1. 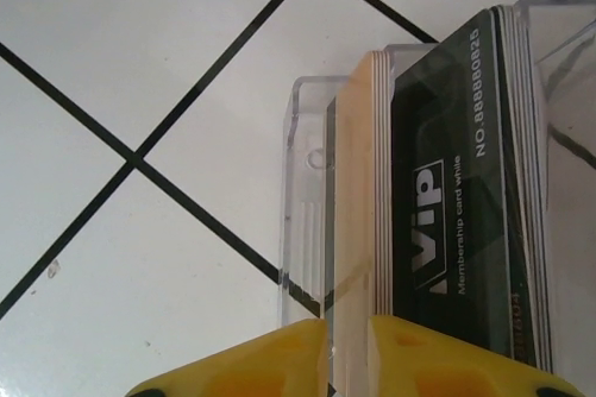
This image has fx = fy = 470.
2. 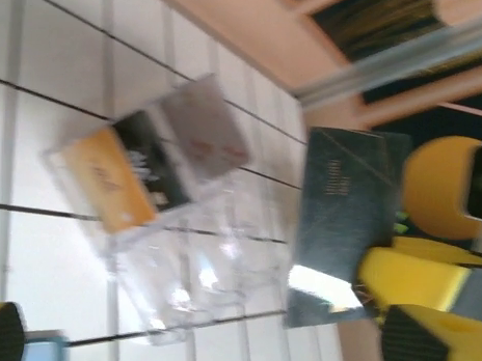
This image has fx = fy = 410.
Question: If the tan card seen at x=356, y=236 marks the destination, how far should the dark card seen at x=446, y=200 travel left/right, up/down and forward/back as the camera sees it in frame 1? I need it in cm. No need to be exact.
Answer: 2 cm left / 1 cm down / 2 cm forward

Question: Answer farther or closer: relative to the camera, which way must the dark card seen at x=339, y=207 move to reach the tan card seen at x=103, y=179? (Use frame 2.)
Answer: farther

